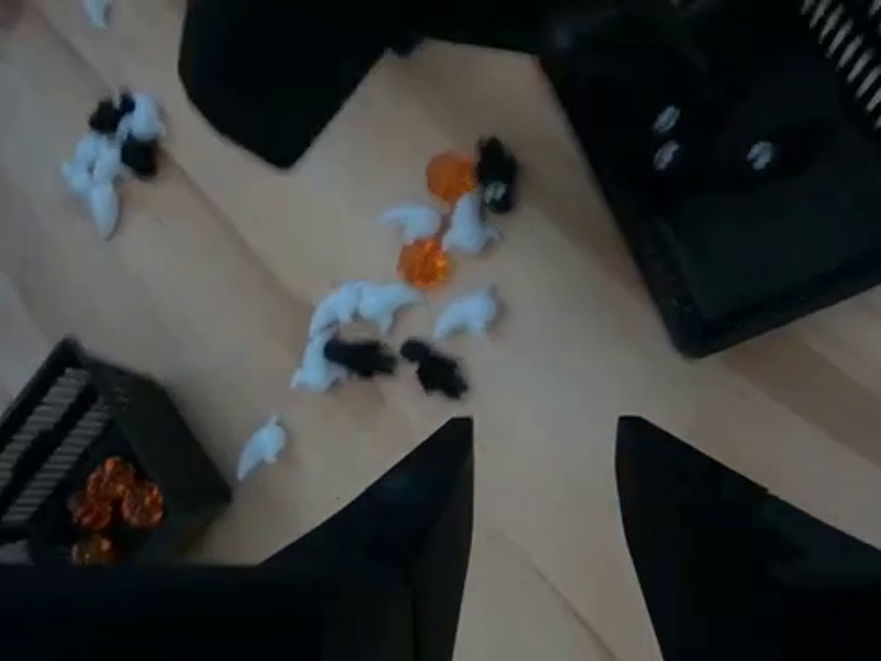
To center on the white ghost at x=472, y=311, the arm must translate left.
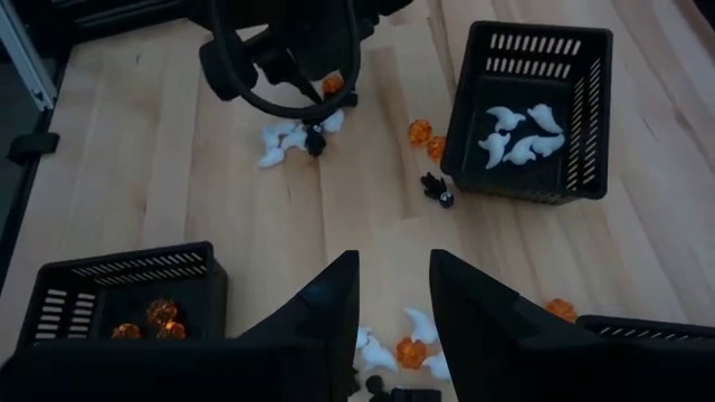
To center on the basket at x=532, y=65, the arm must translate right.
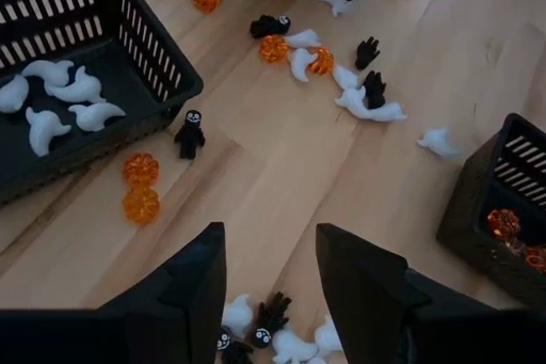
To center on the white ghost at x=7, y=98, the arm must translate left.
